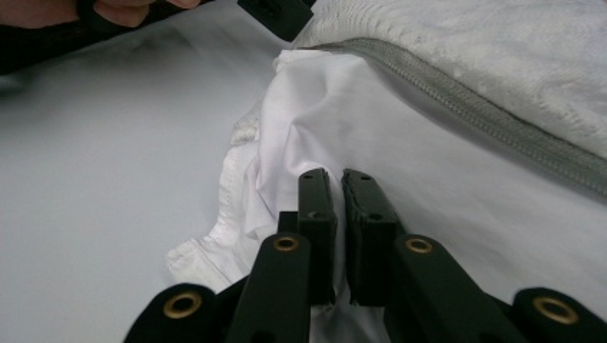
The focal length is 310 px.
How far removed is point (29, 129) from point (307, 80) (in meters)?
0.198

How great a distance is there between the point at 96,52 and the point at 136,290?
22.2 cm

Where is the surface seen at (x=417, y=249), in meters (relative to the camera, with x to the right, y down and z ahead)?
(0.025, 0.017, 0.068)

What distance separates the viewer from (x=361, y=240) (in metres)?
0.075

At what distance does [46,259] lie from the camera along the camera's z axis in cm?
15.1

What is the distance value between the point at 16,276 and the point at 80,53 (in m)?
0.196

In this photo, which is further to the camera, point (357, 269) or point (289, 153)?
point (289, 153)

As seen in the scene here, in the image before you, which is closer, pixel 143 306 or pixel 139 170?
pixel 143 306

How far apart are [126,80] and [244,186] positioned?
15.7cm

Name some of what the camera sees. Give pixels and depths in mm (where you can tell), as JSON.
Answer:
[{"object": "grey zipper", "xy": [493, 116]}, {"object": "thin white fabric", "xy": [315, 143], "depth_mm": 127}]

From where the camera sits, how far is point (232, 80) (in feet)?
0.747

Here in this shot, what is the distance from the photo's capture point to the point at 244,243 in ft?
0.419

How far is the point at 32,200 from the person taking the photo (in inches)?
6.80

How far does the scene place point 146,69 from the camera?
0.243 metres

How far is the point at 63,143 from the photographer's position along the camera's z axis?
0.652 ft

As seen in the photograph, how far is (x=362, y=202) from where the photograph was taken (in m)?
0.083

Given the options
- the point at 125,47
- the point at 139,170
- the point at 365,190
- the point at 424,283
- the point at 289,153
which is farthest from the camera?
the point at 125,47

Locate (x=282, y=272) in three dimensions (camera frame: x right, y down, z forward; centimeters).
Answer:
(-0.4, 2.0, 6.1)
